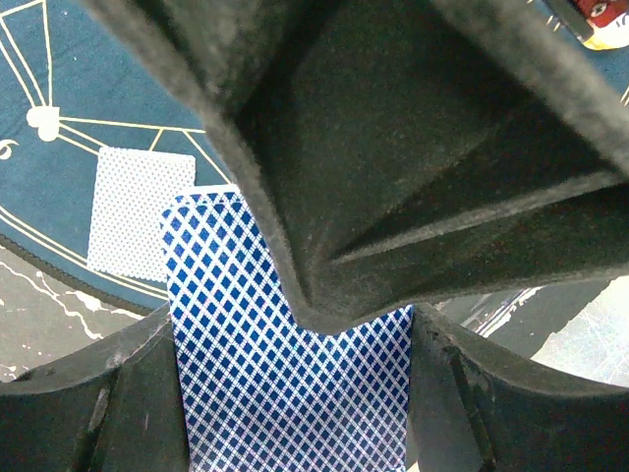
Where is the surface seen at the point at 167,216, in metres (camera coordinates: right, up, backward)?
(-0.033, 0.004, -0.096)

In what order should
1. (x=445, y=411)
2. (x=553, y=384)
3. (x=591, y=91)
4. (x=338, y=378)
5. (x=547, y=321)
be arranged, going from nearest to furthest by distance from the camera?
(x=591, y=91), (x=553, y=384), (x=445, y=411), (x=338, y=378), (x=547, y=321)

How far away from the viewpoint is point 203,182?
11.60 inches

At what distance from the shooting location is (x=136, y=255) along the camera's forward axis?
0.303 meters

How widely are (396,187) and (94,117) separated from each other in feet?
0.897

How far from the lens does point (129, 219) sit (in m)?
0.295

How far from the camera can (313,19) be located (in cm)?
4.3

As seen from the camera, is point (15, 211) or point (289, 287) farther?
point (15, 211)

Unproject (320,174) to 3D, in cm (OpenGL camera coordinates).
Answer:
(0.1, 0.9, -6.0)

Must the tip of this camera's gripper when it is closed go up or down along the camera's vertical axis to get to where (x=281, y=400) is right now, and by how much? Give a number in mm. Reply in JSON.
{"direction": "down", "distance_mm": 24}

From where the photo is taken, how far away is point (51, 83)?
26.7cm

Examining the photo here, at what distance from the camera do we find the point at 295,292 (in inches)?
3.21

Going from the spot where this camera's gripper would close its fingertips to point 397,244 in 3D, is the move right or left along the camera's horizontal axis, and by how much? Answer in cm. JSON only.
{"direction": "right", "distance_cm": 1.7}

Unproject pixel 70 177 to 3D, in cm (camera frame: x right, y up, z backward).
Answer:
(-16.5, 3.9, -28.3)

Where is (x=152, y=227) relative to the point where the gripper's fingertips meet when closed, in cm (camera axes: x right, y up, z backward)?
(-11.0, 2.5, -15.0)

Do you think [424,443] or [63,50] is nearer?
[424,443]

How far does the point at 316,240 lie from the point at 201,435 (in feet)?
0.229

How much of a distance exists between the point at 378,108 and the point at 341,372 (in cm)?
8.1

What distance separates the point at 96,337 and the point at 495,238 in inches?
12.99

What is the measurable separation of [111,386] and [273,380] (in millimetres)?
48

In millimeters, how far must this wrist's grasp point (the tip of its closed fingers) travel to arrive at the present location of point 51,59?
236

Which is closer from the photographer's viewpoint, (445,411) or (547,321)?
(445,411)

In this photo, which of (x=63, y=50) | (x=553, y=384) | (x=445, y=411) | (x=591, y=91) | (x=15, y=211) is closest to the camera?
(x=591, y=91)

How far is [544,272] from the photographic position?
6.4cm

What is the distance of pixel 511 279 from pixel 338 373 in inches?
2.36

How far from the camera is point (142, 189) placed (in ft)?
0.950

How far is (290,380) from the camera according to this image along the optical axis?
4.38 inches
